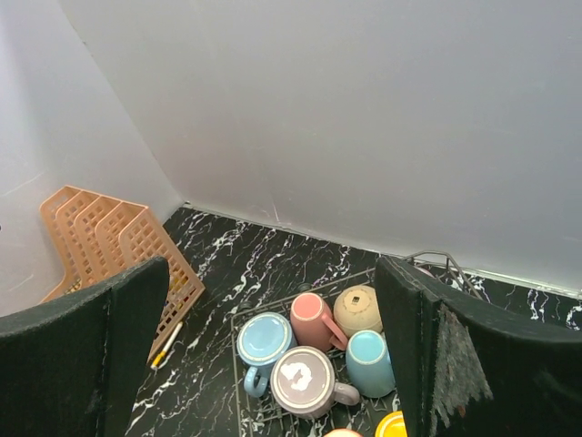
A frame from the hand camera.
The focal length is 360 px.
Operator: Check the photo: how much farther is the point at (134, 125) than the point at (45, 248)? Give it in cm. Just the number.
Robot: 13.4
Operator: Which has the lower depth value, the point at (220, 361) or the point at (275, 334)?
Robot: point at (275, 334)
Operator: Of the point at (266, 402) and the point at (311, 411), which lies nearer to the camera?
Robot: point at (311, 411)
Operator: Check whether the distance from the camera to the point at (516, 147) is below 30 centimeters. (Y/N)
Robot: N
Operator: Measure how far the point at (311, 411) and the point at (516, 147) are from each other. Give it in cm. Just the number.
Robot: 50.5
